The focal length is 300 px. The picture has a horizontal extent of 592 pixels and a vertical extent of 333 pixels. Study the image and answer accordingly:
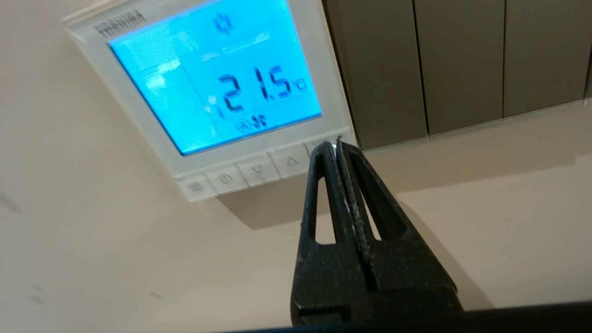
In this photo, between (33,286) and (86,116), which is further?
(33,286)

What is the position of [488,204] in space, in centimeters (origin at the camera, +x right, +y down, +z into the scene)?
(10.2, 2.0, 15.9)

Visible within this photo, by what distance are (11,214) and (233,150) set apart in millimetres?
147

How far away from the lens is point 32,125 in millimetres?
134

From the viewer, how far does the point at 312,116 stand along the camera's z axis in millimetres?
114

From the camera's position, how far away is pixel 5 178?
0.15 meters

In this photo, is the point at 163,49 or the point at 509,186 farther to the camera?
the point at 509,186

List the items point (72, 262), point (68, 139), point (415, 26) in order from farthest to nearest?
point (72, 262), point (68, 139), point (415, 26)

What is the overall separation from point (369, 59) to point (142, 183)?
12.5 cm

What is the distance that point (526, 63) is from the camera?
10.5 cm

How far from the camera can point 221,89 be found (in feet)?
0.36

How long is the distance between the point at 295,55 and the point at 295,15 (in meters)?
0.01

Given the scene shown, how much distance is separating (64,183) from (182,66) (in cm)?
10.5

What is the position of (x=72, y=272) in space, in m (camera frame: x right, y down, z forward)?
(-0.151, 0.070, 0.196)

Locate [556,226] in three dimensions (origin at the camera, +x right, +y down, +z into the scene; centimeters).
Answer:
(14.7, 3.4, 16.8)

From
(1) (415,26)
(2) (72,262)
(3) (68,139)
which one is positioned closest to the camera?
(1) (415,26)

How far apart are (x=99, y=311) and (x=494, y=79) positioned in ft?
0.95

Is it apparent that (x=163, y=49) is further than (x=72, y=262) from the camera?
No

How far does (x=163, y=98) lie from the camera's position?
0.11 meters

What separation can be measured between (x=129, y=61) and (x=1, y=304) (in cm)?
24.2

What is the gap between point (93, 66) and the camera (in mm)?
102

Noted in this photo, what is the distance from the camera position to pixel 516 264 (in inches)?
7.30

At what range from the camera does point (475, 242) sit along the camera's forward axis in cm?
17.5
